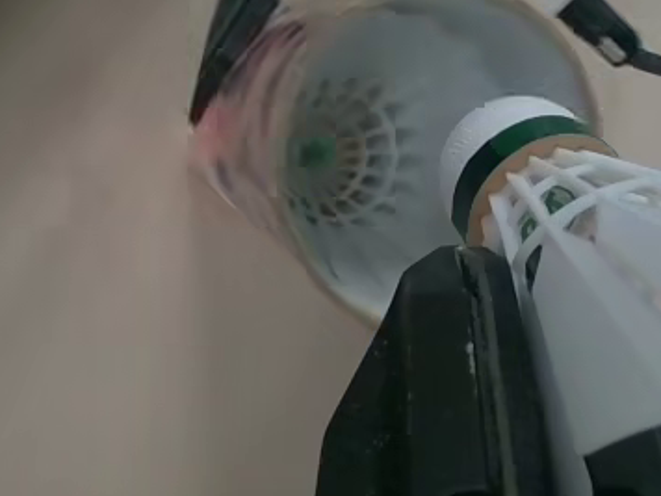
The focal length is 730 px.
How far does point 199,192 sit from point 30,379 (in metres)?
0.078

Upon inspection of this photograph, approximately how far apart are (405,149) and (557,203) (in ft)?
0.275

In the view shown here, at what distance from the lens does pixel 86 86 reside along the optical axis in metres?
0.234

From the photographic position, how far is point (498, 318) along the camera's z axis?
0.224ft

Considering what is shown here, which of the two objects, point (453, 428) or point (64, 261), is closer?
point (453, 428)

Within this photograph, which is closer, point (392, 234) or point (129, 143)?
point (392, 234)

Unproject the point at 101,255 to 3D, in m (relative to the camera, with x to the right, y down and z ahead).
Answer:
(-0.069, 0.002, 0.231)

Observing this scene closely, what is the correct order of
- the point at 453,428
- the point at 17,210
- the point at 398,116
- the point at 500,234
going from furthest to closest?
the point at 17,210, the point at 398,116, the point at 500,234, the point at 453,428

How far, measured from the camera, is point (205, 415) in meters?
0.244

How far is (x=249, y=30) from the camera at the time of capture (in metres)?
0.197

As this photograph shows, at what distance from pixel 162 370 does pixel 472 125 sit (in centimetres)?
15.1

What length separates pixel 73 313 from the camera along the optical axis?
8.80 inches

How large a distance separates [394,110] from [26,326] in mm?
122

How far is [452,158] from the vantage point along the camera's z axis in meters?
0.117

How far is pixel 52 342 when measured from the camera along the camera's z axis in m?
0.219

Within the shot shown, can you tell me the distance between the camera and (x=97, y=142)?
0.235 m

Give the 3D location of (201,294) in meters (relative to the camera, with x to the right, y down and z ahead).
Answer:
(-0.042, 0.015, 0.249)
